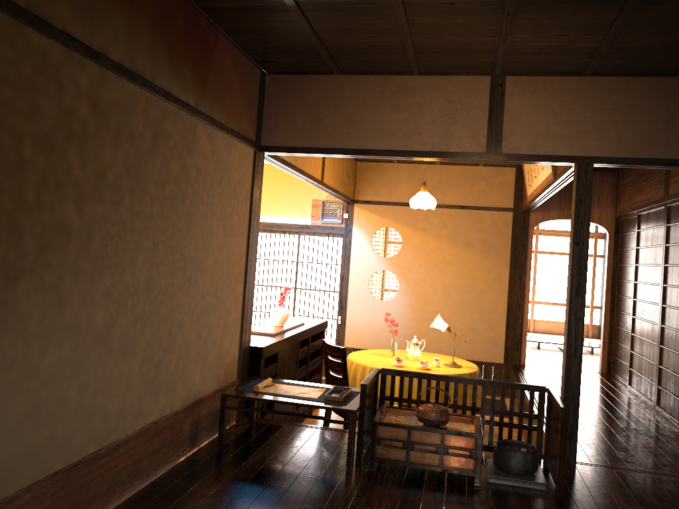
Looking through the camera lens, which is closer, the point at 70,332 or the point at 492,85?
the point at 70,332

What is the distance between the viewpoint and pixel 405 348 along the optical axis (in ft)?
26.2

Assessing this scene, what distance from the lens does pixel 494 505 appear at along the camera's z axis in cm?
313

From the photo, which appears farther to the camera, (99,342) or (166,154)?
(166,154)

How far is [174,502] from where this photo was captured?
2.89 metres

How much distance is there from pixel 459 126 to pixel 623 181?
4.11 metres

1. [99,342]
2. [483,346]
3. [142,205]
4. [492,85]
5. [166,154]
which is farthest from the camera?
[483,346]

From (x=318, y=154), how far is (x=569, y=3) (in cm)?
200

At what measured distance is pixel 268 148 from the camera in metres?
4.41

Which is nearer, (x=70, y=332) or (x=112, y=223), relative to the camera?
(x=70, y=332)

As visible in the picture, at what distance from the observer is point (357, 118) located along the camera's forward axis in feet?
14.0

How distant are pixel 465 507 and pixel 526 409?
2987mm

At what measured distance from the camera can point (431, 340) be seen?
26.0ft

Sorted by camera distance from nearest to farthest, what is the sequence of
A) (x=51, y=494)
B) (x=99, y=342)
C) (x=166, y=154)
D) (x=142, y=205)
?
(x=51, y=494) < (x=99, y=342) < (x=142, y=205) < (x=166, y=154)

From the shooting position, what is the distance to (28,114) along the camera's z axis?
2.11 m

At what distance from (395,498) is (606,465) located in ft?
5.49

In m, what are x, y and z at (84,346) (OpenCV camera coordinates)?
(-1.09, 0.47, 2.51)

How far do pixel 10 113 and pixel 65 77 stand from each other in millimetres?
332

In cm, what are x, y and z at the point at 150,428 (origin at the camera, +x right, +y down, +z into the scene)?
(-99, 100, 309)

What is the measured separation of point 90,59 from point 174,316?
57.7 inches

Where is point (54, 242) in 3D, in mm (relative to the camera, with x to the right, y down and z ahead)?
(-1110, 18, 2290)

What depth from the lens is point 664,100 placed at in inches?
152

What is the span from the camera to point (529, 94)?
159 inches
